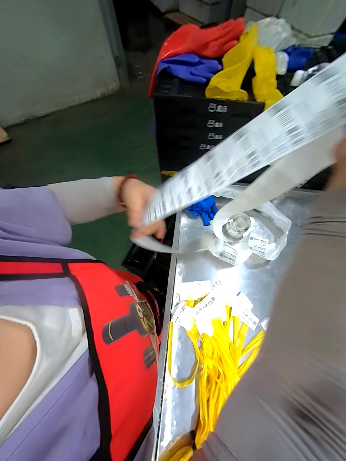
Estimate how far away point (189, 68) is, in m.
0.434
